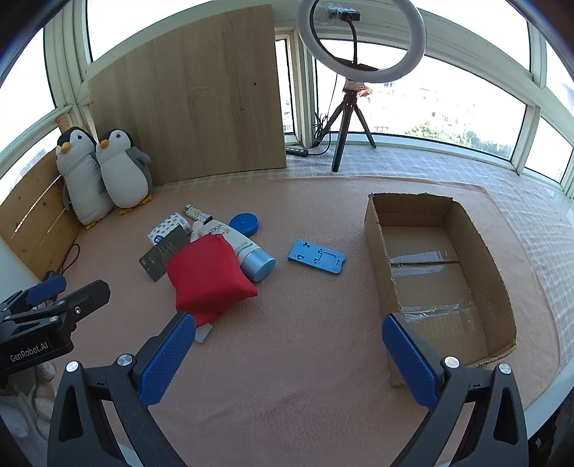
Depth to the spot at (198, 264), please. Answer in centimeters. Roughly 27 cm.
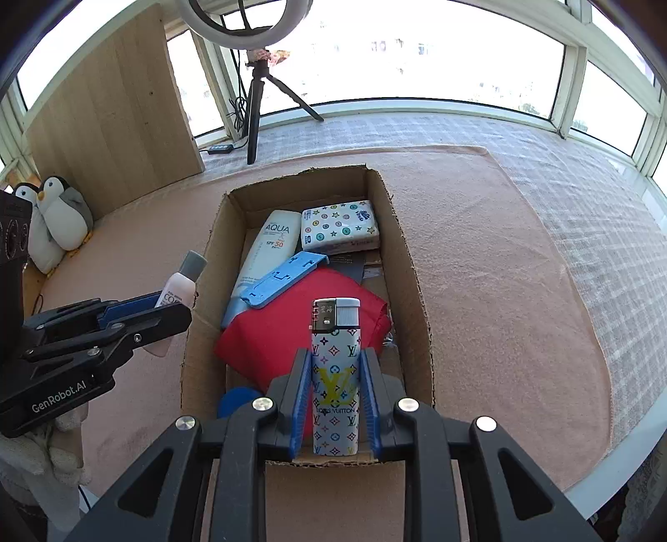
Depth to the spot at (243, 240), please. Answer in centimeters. Roughly 29 cm.
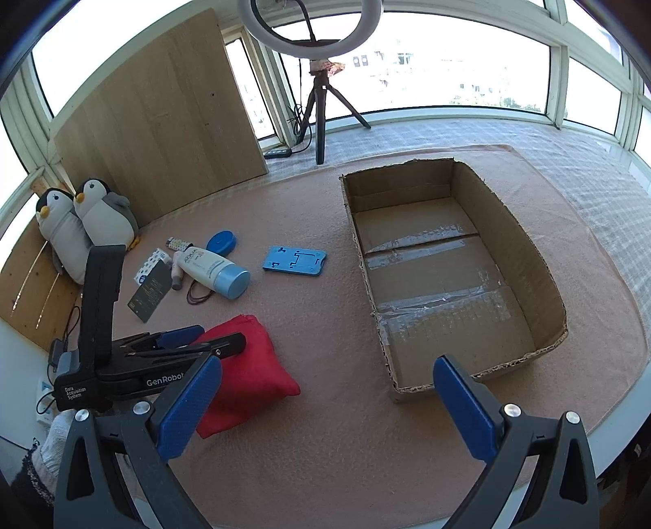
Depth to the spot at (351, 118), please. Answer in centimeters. Roughly 53 cm.
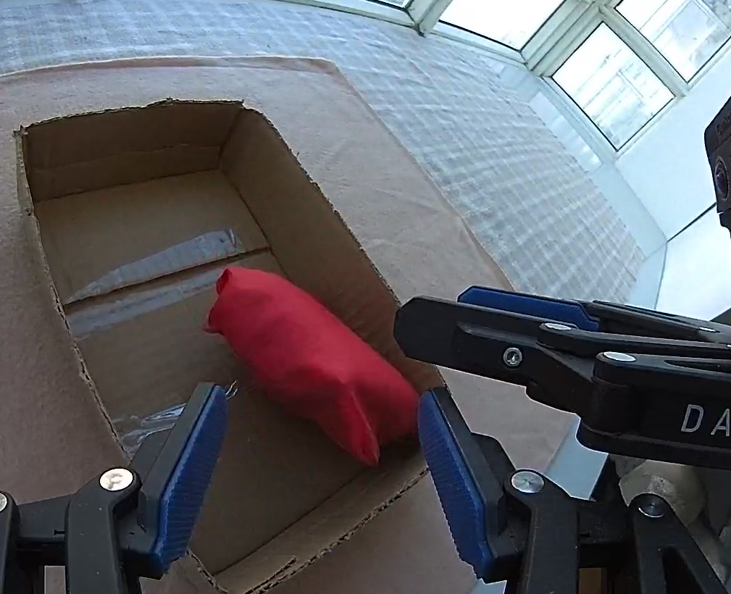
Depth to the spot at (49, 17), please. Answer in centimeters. Roughly 31 cm.
